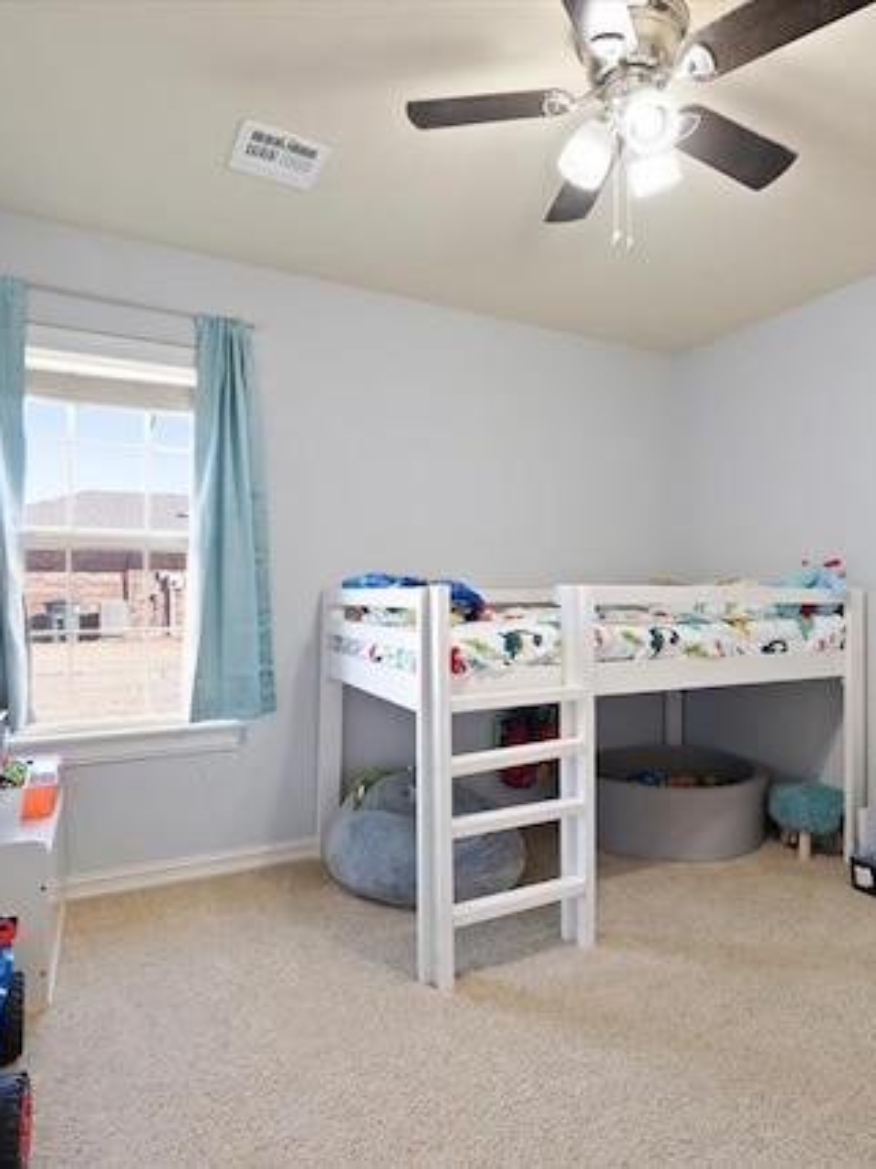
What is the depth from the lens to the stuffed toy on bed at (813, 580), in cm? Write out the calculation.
Opposite edges: (784, 583), (848, 583)
Real size across the line of sight ≈ 27.2 cm
Apparent size = 848 − 784 = 64 px
Focal length ≈ 770 px
Depth = focal length × real size ÷ apparent size = 770 × 27.2 ÷ 64 = 327.2 cm
